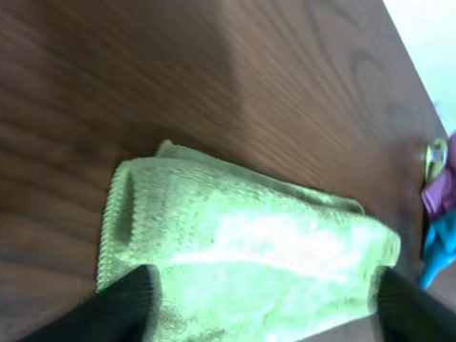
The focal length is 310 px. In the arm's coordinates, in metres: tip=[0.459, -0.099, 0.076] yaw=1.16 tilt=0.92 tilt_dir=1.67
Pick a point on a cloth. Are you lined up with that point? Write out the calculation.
Cloth: at (266, 250)
Going straight down, the gripper lands at: (151, 241)
Error right in the image ≈ 0.082 m
Error up in the image ≈ -0.022 m
Image right, in the arm's axes = (cos(yaw), sin(yaw)) = (cos(1.16), sin(1.16)) = (0.399, 0.917)
Image up, in the arm's axes = (-sin(yaw), cos(yaw)) = (-0.917, 0.399)
Move = error right × image right + error up × image up = 0.082 × (0.399, 0.917) + (-0.022) × (-0.917, 0.399) = (0.053, 0.066) m
Goal = tip + move = (0.459, -0.099) + (0.053, 0.066) = (0.512, -0.033) m
Length of the move = √(0.053² + 0.066²) = 0.085 m
Lined up (within 0.02 m)? 0.085 ≥ 0.02, so no
